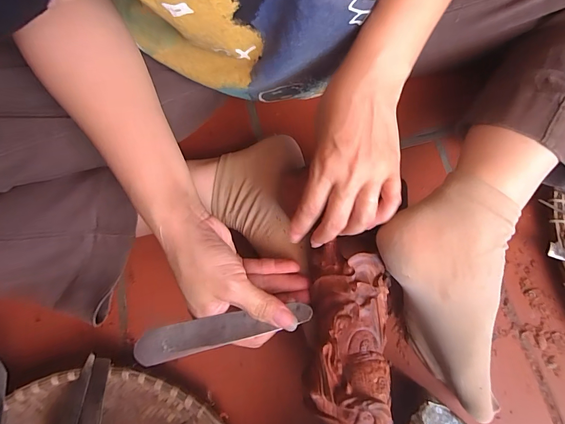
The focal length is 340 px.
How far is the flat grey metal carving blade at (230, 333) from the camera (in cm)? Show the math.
Opposite edges: (133, 353), (307, 304)
Physical size ≈ 14.2 cm
Size in pixels = √((307 − 133)² + (353 − 304)²) = 181 px
Distance = focal length × physical size / size in pixels = 340 × 14.2 / 181 = 26.7 cm
